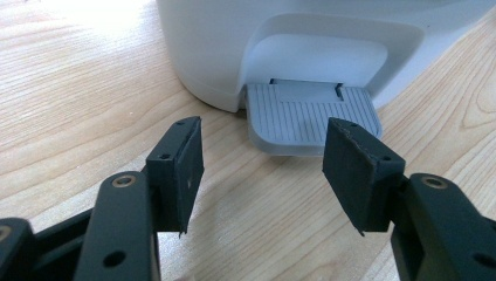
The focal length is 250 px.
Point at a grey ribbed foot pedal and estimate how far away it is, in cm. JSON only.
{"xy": [291, 107], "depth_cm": 13.1}
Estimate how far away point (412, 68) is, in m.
0.127
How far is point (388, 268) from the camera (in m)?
0.125
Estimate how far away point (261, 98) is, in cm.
13.2
